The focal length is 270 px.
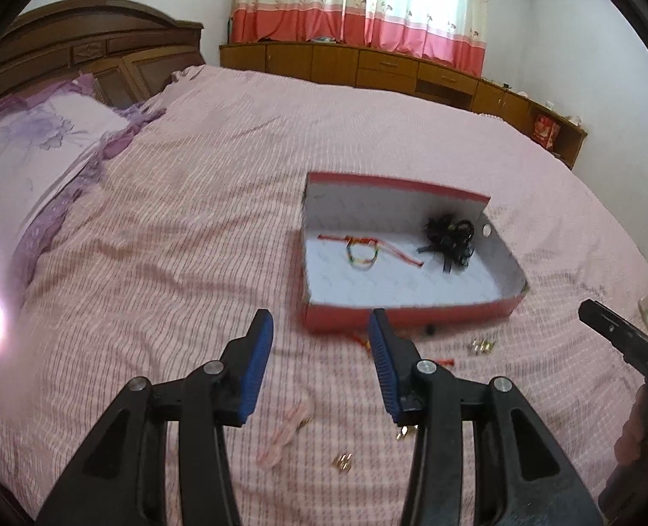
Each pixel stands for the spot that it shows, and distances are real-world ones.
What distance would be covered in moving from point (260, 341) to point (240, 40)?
2438mm

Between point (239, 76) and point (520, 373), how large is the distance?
4.248ft

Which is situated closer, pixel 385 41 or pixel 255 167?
pixel 255 167

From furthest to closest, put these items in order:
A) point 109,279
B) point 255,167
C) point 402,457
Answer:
point 255,167 → point 109,279 → point 402,457

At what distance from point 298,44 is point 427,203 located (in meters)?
2.036

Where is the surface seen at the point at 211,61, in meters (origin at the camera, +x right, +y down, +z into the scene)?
(-0.857, -1.540, 1.452)

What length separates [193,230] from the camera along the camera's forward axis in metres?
0.292

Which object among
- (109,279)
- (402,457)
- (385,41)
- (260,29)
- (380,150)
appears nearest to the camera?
(402,457)

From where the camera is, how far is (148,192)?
35.0 cm

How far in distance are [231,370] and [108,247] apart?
31.2 centimetres

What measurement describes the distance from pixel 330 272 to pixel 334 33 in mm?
2304

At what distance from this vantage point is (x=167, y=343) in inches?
8.08

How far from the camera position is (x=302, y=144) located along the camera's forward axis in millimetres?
532

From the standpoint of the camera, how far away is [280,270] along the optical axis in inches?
11.56

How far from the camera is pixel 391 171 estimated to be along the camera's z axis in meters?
0.483

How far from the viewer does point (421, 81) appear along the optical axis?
175.8 centimetres

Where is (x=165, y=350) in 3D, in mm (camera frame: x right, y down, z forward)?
(-142, 80, 198)

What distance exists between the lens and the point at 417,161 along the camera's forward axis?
1.755 ft

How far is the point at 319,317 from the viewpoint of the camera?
22.9 cm

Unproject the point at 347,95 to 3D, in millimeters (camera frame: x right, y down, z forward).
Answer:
(97, -676, 914)

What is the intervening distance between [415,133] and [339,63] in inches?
60.57

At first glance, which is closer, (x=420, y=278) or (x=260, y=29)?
(x=420, y=278)

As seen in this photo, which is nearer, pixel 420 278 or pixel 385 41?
pixel 420 278
